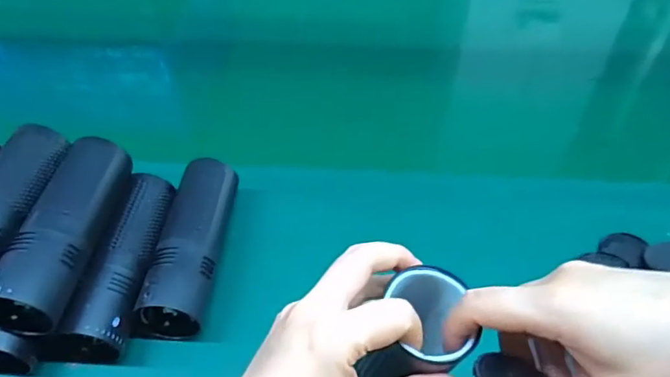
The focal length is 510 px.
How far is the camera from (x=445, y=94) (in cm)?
234.9

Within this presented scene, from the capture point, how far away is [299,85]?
217.4 centimetres

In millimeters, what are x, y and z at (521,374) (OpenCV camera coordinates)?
(108, 107, 294)

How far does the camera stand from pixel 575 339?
21.9cm

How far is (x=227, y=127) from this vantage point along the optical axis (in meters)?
2.105

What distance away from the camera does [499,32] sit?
2.192 meters

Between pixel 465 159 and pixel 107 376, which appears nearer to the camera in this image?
pixel 107 376

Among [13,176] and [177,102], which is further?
[177,102]

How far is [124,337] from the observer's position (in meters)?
0.403

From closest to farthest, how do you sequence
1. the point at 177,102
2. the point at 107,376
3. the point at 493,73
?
the point at 107,376 → the point at 177,102 → the point at 493,73

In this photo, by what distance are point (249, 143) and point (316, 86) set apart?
1.253 ft

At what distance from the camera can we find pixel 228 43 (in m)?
2.109

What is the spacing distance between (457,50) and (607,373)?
218.7 cm

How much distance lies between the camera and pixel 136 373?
0.403 meters

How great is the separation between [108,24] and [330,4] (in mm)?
883

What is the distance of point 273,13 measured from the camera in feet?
7.106

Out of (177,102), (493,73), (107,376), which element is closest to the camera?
(107,376)

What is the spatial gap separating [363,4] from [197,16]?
0.691 m

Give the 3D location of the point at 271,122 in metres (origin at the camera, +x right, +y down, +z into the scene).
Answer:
(-0.266, -0.276, 2.123)

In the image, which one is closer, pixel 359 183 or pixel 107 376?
pixel 107 376

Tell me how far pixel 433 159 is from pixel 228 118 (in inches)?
37.92

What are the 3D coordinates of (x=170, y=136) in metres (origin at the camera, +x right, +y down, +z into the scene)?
(-0.664, -0.211, 2.062)

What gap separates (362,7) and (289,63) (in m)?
0.389
